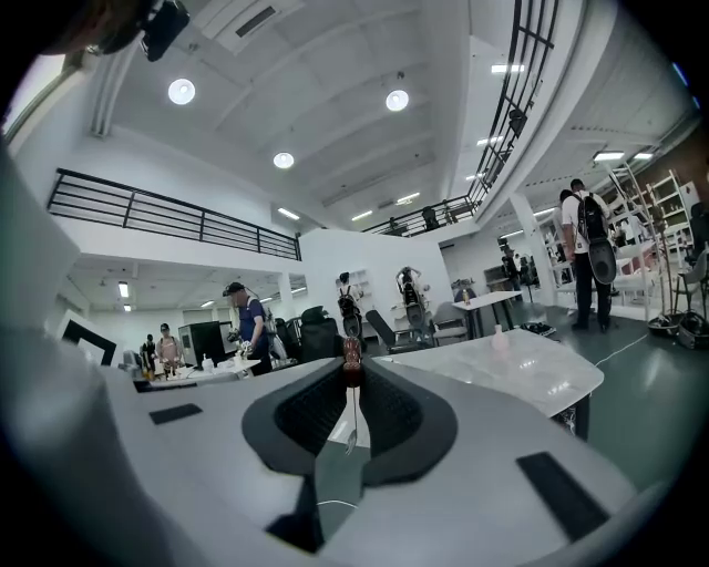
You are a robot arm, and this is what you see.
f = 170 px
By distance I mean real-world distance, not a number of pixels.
Query: Tell me the distance between the spot at pixel column 330, row 247 and the spot at pixel column 240, row 229.
Result: 2.38 m
Query: Tell me the distance between the spot at pixel column 327, row 151 and the spot at pixel column 451, row 209.
Result: 4.39 m
Query: Tell me the distance between the spot at pixel column 398, row 129 and the spot at pixel column 409, row 292.
Result: 4.88 m
Query: What is the distance between the camera and the spot at pixel column 280, row 267?
Result: 4.23 m
Query: Depth of the spot at pixel column 240, row 229 from the viewer?
Result: 3.57 m
Query: Range to the spot at pixel column 451, row 209?
Result: 4.79 m
